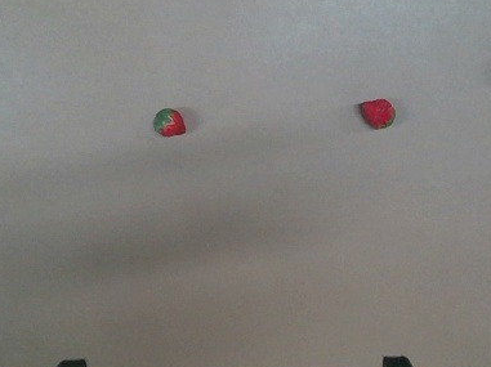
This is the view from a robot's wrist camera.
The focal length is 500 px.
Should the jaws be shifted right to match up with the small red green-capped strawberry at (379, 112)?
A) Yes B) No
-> A) Yes
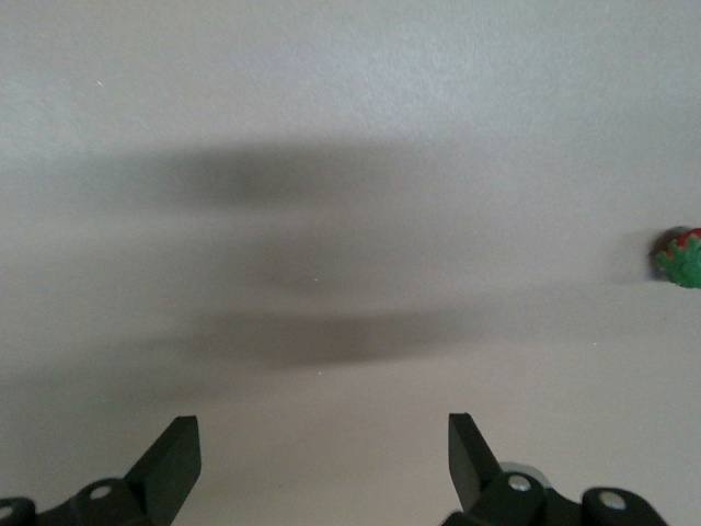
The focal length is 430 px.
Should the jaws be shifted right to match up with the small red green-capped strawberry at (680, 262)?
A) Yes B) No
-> A) Yes
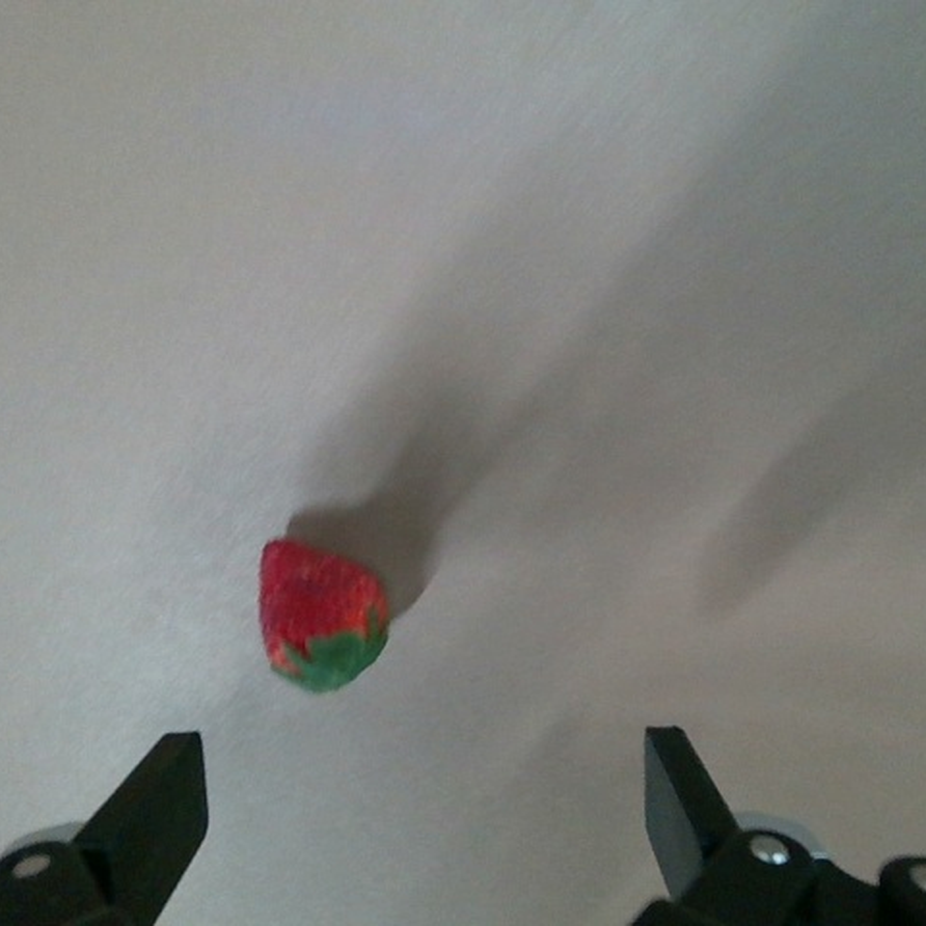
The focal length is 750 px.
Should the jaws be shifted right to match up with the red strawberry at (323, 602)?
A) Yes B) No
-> B) No
